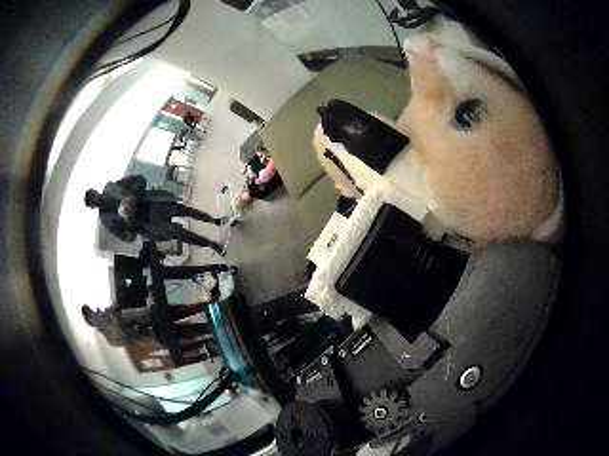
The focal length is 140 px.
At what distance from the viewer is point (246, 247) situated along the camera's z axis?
4.699 ft

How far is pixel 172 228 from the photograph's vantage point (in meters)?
1.255

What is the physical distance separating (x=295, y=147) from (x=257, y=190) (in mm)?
801

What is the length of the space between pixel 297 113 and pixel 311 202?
48.8 centimetres

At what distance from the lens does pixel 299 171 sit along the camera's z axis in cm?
54.8

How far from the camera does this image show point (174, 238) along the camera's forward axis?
1283 millimetres

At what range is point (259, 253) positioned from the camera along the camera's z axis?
1.310m

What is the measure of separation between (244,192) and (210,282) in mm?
949

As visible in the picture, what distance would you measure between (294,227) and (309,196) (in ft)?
2.087

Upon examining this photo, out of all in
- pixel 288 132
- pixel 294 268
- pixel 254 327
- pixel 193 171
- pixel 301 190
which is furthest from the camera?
pixel 193 171

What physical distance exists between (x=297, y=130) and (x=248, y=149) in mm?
1025

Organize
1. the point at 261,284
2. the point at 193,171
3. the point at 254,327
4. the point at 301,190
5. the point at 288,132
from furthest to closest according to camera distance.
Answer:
the point at 193,171, the point at 261,284, the point at 288,132, the point at 301,190, the point at 254,327

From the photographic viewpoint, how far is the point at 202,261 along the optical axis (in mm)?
2129

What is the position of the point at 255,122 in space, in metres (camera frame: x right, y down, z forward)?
(-0.679, -1.463, 1.725)

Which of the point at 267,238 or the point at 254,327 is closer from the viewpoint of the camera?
the point at 254,327

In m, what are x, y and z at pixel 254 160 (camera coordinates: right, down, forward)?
(-0.496, -0.642, 1.329)

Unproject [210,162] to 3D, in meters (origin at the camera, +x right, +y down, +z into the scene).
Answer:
(-2.135, -1.415, 2.762)

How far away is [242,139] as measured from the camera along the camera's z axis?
6.694ft

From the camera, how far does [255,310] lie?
733 mm

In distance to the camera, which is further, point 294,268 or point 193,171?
point 193,171

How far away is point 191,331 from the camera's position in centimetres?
106.7

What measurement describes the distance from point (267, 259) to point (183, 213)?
112.9cm
